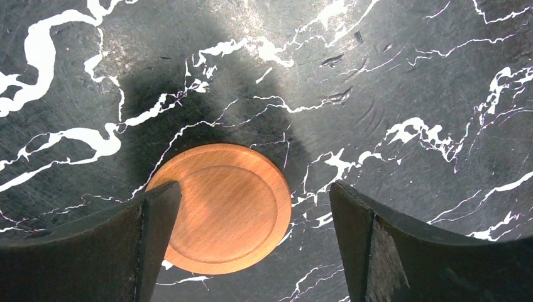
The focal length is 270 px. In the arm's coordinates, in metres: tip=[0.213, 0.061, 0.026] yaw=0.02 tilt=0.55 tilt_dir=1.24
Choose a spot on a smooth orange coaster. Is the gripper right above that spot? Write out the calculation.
Smooth orange coaster: pixel (234, 214)
Where the gripper would land: (252, 184)
Error right in the picture ~ -0.011 m
Error up in the picture ~ -0.018 m
Picture right, in the arm's axes = (cos(yaw), sin(yaw)) = (cos(0.02), sin(0.02)) = (1.000, 0.020)
Picture up, in the arm's axes = (-sin(yaw), cos(yaw)) = (-0.020, 1.000)
Move = error right * picture right + error up * picture up = -0.011 * (1.000, 0.020) + (-0.018) * (-0.020, 1.000) = (-0.011, -0.018) m
New position = tip + move = (0.213, 0.061) + (-0.011, -0.018) = (0.202, 0.043) m
Distance to move = sqrt((-0.011)**2 + (-0.018)**2) = 0.021 m
Lined up (within 0.02 m)? 0.021 >= 0.02, so no
